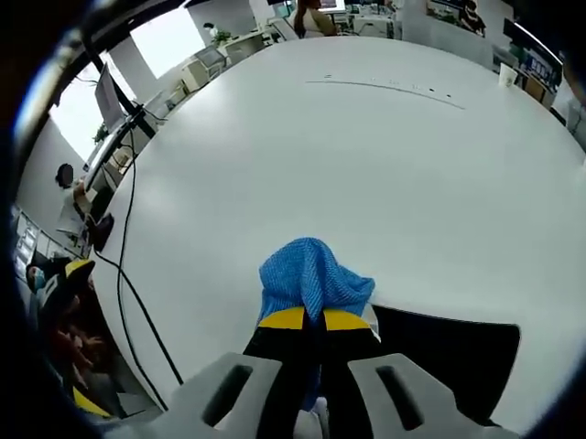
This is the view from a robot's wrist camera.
Query: What's the straight distance from the spot at pixel <259, 224> over to the spot at pixel <298, 255>?
(a) 2.7 in
(b) 1.9 in
(c) 3.9 in
(d) 1.3 in
Result: (a)
Query: So how far away from us is the spot at pixel <284, 72> in this picture?
(a) 27.8 in
(b) 13.7 in
Result: (b)
Query: How far back from the lens is the spot at pixel <298, 255>?
(a) 2.7 in
(b) 4.7 in
Result: (b)
Query: farther from camera: the spot at pixel <339, 118> than the spot at pixel <276, 98>?
(a) Yes
(b) No
Result: (b)
Query: The spot at pixel <300, 283> or the spot at pixel <259, 224>, farther from camera?
(a) the spot at pixel <259, 224>
(b) the spot at pixel <300, 283>
Result: (a)
